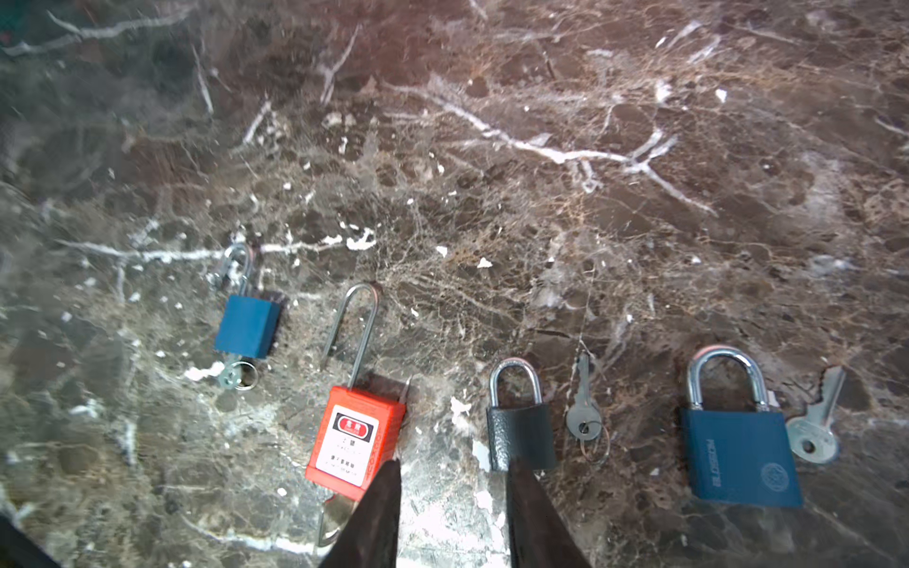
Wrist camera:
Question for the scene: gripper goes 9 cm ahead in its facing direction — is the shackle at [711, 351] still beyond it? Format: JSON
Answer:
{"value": false}
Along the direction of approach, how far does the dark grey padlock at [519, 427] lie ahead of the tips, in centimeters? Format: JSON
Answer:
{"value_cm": 5.0}
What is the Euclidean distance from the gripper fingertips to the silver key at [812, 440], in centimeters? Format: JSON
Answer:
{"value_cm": 16.7}
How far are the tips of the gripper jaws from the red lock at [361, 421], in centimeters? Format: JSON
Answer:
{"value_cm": 8.5}
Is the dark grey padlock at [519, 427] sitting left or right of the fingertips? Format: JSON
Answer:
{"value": "right"}
